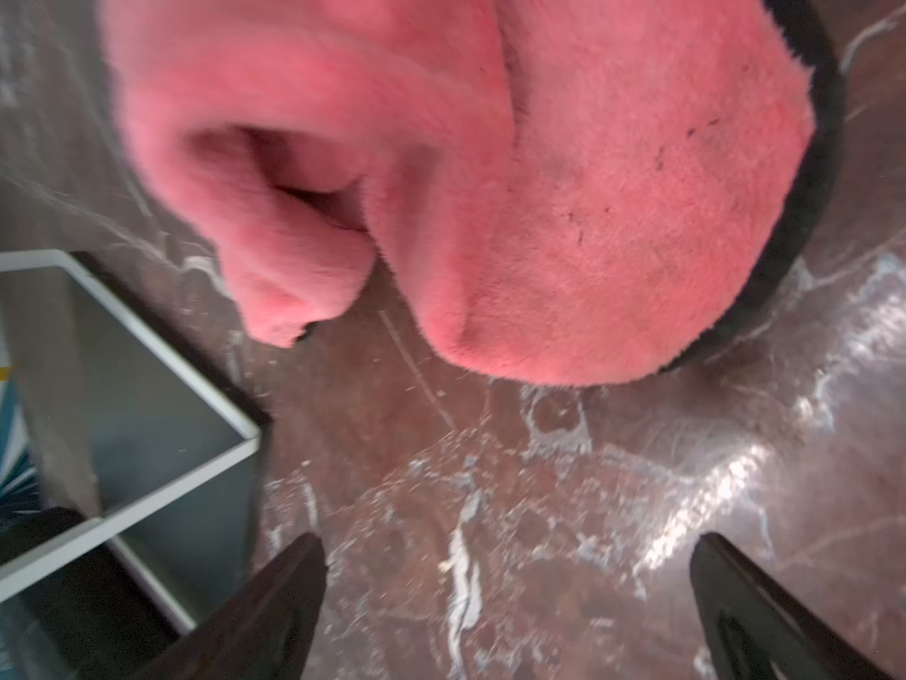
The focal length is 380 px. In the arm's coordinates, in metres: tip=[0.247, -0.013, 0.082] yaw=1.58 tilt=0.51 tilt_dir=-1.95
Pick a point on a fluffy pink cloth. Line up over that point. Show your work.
Fluffy pink cloth: pixel (555, 154)
Where the gripper would land: (579, 438)
Gap right in the image ≈ -0.010 m
Gap up in the image ≈ 0.092 m
Image right, in the arm's axes = (cos(yaw), sin(yaw)) = (cos(1.58), sin(1.58)) = (-0.009, 1.000)
Image up, in the arm's axes = (-sin(yaw), cos(yaw)) = (-1.000, -0.009)
Move = gap right × image right + gap up × image up = -0.010 × (-0.009, 1.000) + 0.092 × (-1.000, -0.009) = (-0.092, -0.011) m
Target = tip + move = (0.247, -0.013) + (-0.092, -0.011) = (0.155, -0.024) m
Length of the move = √((-0.092)² + (-0.011)²) = 0.093 m
Lined up to begin with (within 0.02 m)? 0.093 ≥ 0.02, so no
